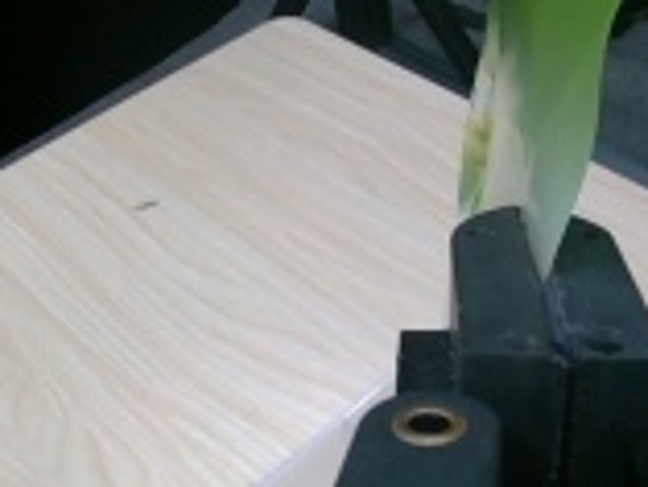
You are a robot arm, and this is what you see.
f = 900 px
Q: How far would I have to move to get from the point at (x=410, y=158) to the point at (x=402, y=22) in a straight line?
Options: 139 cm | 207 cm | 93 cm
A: 139 cm
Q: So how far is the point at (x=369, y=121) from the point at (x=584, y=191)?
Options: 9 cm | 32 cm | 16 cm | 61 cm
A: 16 cm
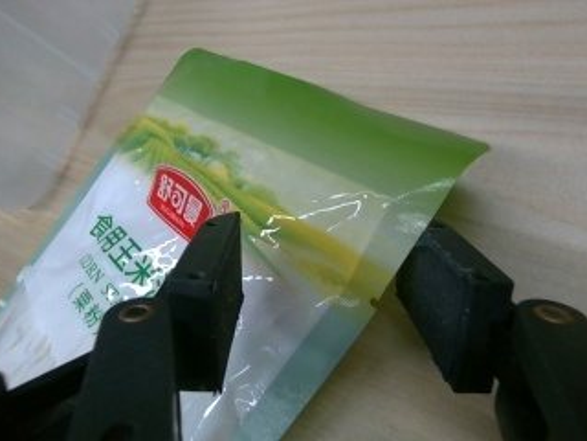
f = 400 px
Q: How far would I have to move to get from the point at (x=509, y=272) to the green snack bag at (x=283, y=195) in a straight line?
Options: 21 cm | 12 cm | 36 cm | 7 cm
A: 7 cm
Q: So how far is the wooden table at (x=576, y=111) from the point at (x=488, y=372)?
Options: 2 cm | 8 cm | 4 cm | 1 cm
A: 8 cm
